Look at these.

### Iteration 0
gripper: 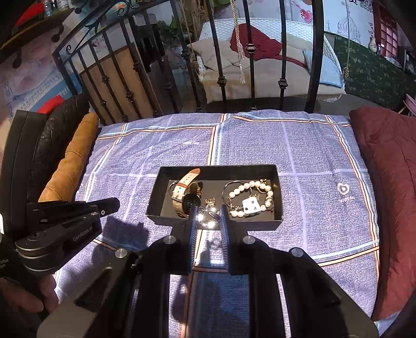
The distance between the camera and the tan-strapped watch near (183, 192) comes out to 21.9 centimetres.
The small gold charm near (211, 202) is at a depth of 26.2 centimetres.
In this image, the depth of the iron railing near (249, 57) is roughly 42.7 centimetres.
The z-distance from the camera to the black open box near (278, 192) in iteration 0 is 21.6 centimetres.

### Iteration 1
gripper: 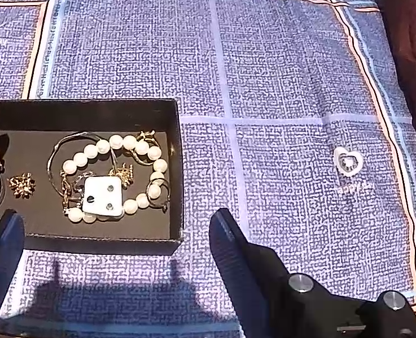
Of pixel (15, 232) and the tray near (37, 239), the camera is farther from the tray near (37, 239).
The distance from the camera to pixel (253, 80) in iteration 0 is 49.5 centimetres.
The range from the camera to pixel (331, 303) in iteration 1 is 8.1 centimetres.
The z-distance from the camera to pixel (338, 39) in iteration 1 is 32.6 centimetres.
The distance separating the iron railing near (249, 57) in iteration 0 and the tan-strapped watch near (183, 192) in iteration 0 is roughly 48.7 centimetres.
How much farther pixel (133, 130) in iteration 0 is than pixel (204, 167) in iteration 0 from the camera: 16.8 centimetres.
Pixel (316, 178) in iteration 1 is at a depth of 26.5 centimetres.
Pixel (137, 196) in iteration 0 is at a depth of 29.0 centimetres.
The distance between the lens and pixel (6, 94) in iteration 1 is 24.7 centimetres.
